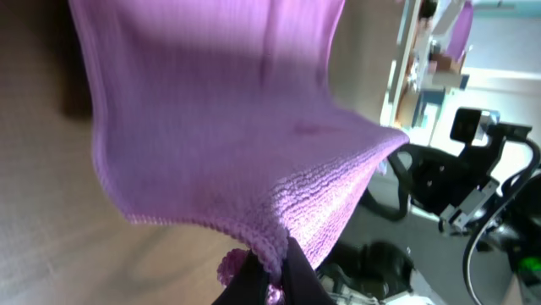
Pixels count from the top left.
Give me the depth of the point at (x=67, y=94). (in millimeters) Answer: Approximately 118 mm.
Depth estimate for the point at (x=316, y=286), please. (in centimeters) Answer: It's 6 cm away.
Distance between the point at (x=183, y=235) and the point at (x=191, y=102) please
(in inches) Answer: Straight line: 4 in.
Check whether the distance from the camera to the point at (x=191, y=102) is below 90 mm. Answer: nope
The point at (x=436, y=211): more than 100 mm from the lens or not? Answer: yep
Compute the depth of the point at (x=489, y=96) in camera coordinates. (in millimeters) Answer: Roughly 2806 mm from the viewpoint.
